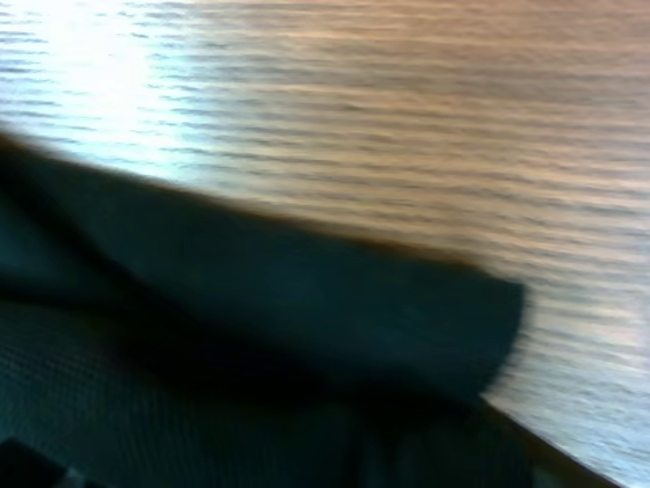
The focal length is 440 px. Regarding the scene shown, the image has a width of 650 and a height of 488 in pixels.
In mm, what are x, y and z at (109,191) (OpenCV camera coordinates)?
(-53, -13, 103)

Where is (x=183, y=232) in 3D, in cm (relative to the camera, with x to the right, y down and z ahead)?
(-3.3, -0.3, 10.1)

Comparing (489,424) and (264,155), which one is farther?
(264,155)

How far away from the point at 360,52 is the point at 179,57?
40 millimetres

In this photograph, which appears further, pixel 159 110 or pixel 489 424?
pixel 159 110

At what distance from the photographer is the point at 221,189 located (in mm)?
99

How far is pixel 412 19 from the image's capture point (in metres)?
0.09

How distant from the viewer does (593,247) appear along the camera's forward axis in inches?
3.46

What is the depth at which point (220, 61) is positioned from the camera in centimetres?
9.4

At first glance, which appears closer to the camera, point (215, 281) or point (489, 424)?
point (489, 424)

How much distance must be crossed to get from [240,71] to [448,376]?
0.08m

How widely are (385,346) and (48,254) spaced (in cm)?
8.4

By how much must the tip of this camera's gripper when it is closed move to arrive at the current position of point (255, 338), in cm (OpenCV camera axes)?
(-0.7, -1.3, 0.7)

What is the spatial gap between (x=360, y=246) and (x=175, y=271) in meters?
0.04

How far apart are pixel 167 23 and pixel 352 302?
7.4 centimetres

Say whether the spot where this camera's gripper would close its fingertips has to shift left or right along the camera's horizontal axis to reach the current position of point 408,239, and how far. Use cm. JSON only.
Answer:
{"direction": "right", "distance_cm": 2.6}

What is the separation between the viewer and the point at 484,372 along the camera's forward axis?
95 millimetres

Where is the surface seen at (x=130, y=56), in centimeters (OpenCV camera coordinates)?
(-4.5, -4.3, 9.7)

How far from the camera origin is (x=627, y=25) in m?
0.08

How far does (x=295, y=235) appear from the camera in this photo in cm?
9.7

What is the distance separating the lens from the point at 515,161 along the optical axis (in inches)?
3.44

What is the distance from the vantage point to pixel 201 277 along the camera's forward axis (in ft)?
0.33

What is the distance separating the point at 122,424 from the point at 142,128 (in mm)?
65

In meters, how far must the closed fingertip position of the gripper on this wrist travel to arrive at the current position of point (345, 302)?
0.03
